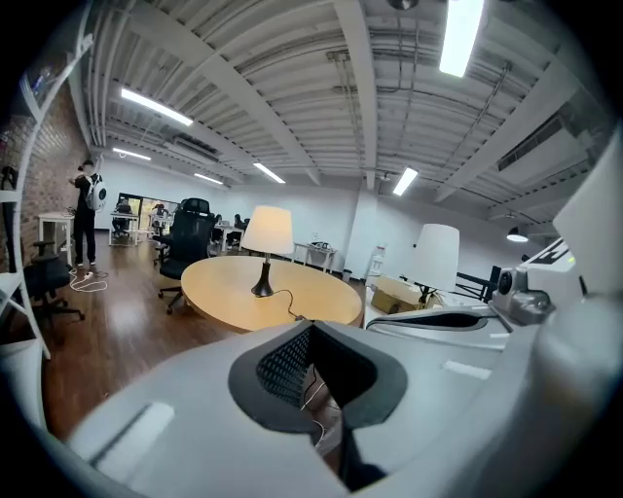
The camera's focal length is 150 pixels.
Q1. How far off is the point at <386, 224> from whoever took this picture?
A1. 13.0 feet

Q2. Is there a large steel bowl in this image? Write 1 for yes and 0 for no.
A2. 0

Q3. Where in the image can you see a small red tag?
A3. not in frame

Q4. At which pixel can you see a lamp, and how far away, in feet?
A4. <267, 233>, 1.7 feet

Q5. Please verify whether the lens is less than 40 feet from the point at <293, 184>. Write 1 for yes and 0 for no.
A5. 1

